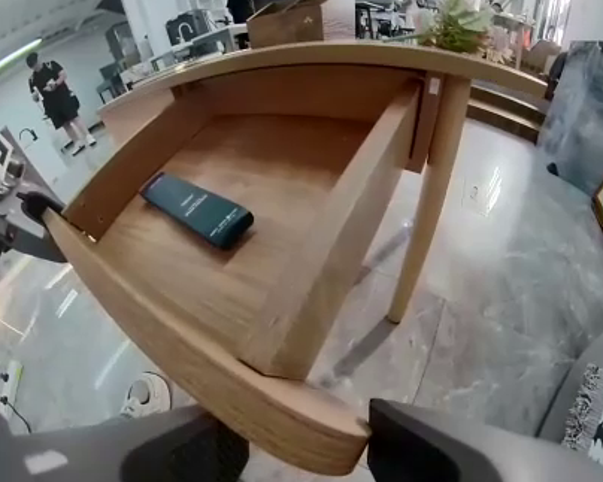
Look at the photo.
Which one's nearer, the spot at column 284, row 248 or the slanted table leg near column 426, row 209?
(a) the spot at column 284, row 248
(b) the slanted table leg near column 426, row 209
(a) the spot at column 284, row 248
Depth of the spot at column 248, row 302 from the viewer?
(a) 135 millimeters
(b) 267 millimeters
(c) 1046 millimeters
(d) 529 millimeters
(a) 135 millimeters
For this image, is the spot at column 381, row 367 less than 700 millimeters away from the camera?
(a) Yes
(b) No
(a) Yes
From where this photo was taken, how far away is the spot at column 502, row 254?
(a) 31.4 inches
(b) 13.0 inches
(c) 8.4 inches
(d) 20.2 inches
(d) 20.2 inches
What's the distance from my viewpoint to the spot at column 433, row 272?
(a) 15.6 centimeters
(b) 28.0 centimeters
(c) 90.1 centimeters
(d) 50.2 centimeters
(d) 50.2 centimeters
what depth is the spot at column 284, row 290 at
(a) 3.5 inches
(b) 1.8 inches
(a) 3.5 inches
